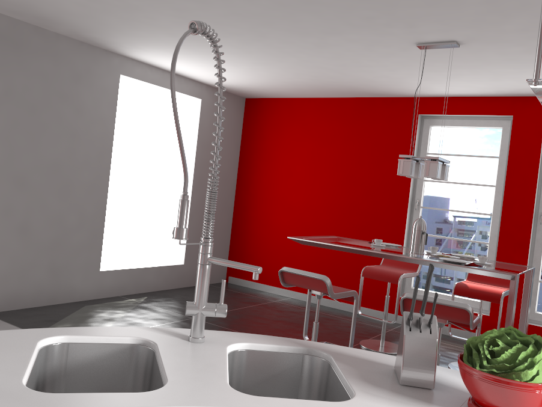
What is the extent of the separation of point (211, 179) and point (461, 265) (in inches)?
96.9

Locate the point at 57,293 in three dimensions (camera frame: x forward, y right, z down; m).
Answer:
(5.29, -2.11, 0.89)

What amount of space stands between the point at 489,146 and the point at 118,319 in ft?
13.9

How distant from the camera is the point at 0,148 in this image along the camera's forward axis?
4.65 m

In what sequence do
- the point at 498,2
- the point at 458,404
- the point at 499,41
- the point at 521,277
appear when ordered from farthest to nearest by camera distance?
the point at 521,277 > the point at 499,41 > the point at 498,2 > the point at 458,404

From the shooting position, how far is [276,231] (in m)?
7.08

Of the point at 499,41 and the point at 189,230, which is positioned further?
the point at 189,230

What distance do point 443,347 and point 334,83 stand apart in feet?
9.77

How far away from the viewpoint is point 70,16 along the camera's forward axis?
4.39 m

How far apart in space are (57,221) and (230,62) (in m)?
2.32

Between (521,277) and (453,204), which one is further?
(453,204)

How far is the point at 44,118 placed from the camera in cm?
497

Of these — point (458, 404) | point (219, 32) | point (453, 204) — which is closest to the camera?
point (458, 404)

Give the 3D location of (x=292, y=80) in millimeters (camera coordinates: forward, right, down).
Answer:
(5964, 246, -1374)

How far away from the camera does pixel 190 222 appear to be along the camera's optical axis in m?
6.78

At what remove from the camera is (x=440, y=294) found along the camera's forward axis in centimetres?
597

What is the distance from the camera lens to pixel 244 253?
7356 mm

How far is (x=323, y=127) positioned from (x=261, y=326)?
8.94 feet

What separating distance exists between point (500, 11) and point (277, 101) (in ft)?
13.5

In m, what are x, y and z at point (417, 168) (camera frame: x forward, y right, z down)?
(4.16, 1.15, -0.28)

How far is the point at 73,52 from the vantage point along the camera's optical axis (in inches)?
203

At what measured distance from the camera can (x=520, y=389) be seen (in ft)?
3.85

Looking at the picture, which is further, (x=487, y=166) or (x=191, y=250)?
(x=191, y=250)
